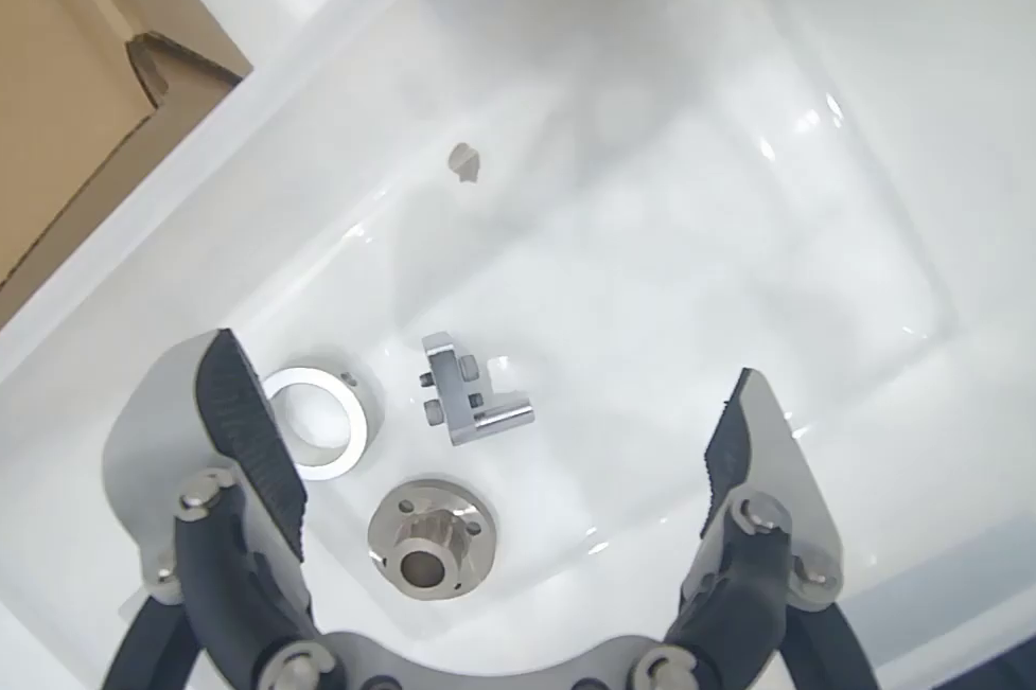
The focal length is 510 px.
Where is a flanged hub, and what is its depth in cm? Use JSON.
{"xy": [433, 540], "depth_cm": 20.4}
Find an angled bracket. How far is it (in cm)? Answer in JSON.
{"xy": [472, 400], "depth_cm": 18.9}
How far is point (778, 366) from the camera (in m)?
0.187
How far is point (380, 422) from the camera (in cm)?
21.0
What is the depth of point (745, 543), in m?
0.081
